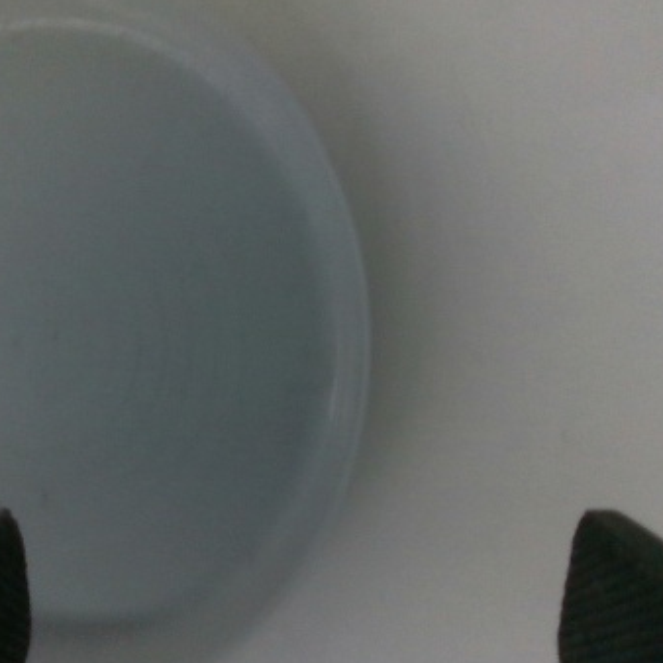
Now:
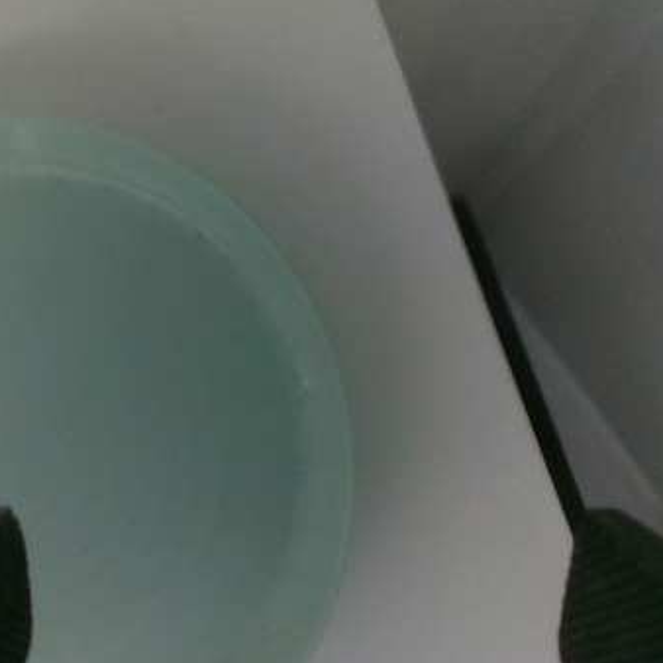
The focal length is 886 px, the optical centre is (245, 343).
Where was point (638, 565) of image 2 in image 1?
on the gripper
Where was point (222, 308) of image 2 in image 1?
out of view
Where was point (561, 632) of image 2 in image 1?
on the gripper
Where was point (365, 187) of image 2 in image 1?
out of view
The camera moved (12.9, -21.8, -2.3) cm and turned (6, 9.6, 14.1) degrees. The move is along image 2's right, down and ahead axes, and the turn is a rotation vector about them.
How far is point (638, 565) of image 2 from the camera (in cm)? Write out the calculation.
In image 1: it moves with the camera, so can't triangulate
Depth ≈ 9.8 cm
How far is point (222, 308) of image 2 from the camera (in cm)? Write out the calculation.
In image 1: out of view, so can't triangulate
Depth ≈ 24.5 cm
